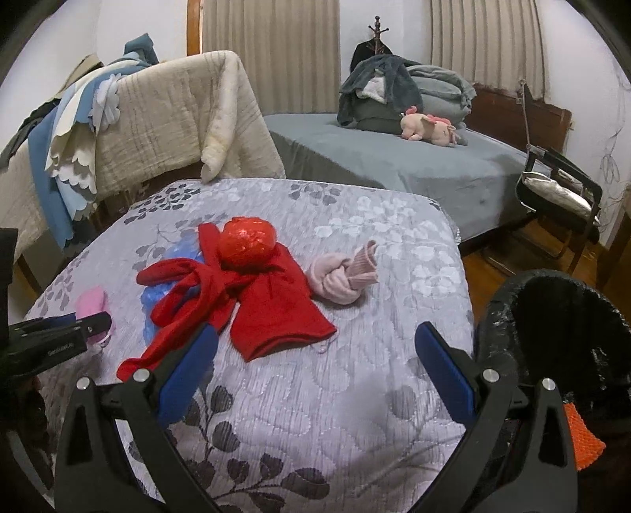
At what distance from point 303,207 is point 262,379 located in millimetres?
248

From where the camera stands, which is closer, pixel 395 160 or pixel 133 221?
pixel 133 221

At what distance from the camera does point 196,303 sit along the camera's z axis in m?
0.155

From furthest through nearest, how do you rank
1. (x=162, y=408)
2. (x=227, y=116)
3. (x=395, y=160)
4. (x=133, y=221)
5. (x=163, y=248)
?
(x=395, y=160) → (x=227, y=116) → (x=133, y=221) → (x=163, y=248) → (x=162, y=408)

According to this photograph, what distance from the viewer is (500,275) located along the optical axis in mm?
920

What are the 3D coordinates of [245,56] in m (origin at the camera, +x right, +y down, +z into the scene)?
(-0.684, -1.944, 1.638)

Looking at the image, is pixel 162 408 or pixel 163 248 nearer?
pixel 162 408

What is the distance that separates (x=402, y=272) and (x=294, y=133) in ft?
3.765

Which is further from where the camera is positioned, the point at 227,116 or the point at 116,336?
the point at 227,116

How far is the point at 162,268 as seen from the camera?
0.171m

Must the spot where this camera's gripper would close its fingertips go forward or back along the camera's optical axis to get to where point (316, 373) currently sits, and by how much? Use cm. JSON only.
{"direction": "forward", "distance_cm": 2.5}

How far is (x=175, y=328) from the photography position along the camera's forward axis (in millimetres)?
134

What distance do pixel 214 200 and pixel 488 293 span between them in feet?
3.447

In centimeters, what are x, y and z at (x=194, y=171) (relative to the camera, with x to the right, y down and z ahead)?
(-30.2, -21.5, 51.7)

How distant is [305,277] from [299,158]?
3.153ft

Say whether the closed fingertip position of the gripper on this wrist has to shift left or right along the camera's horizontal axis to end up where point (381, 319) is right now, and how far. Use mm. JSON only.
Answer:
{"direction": "right", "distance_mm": 52}

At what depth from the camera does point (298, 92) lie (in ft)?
6.910

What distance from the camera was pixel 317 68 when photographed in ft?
6.563

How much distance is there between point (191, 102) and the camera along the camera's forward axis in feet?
1.302

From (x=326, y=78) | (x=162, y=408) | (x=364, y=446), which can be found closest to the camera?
(x=162, y=408)

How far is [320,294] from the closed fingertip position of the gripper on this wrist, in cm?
7.1

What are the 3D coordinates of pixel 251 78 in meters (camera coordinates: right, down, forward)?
(-0.639, -1.764, 1.821)

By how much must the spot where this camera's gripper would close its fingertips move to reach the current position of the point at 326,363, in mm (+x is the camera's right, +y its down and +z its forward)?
(6, 38, 31)

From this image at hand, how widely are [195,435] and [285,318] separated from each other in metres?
0.110

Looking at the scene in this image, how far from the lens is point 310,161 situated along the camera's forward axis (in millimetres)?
929

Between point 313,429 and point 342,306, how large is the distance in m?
0.105

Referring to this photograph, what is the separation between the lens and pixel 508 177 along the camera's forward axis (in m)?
0.840
